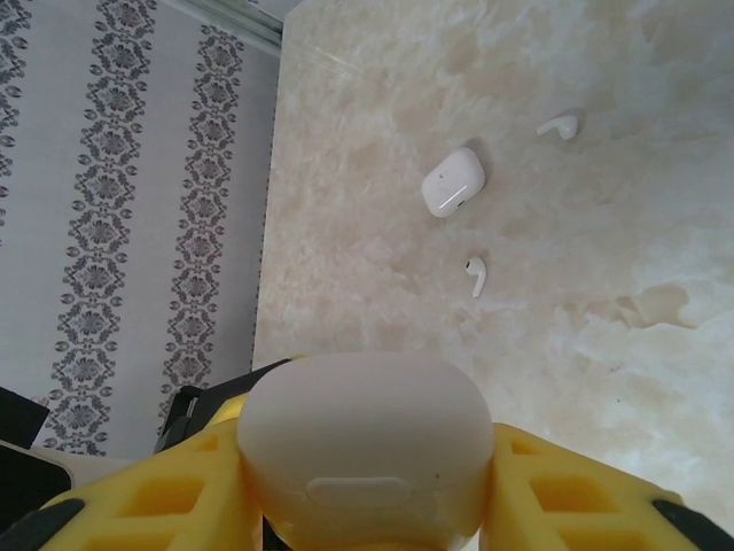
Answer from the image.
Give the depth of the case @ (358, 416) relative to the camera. From where the picture was taken, the case @ (358, 416) is about 2.9 inches away.
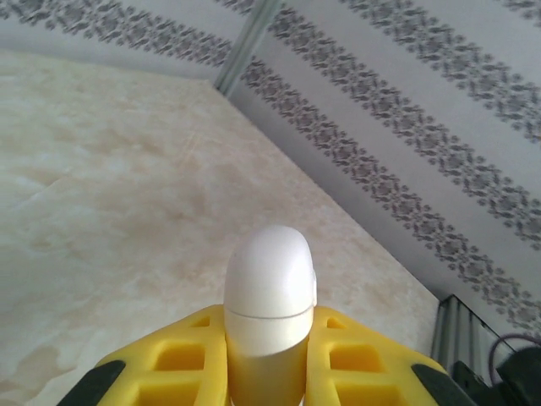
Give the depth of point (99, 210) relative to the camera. From where the picture was taken, point (99, 210) is about 13.5 inches away.
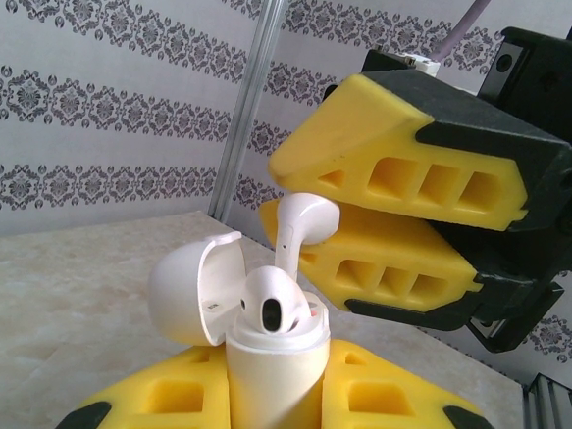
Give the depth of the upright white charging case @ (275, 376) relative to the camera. From where the picture was taken, the upright white charging case @ (275, 376) is about 2.7 inches away.
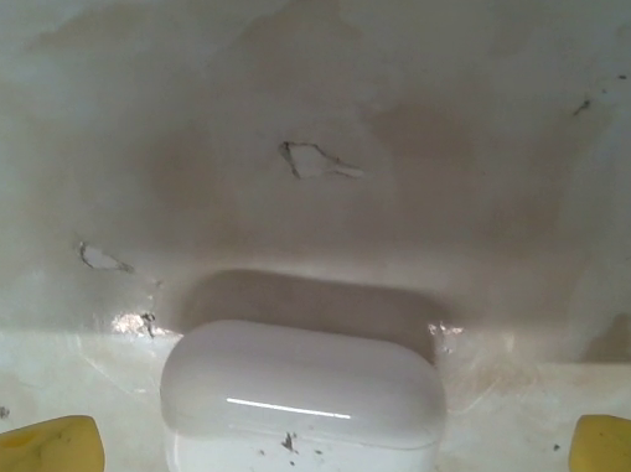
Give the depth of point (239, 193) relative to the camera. From where the picture was taken, point (239, 193) is about 4.0 inches away.
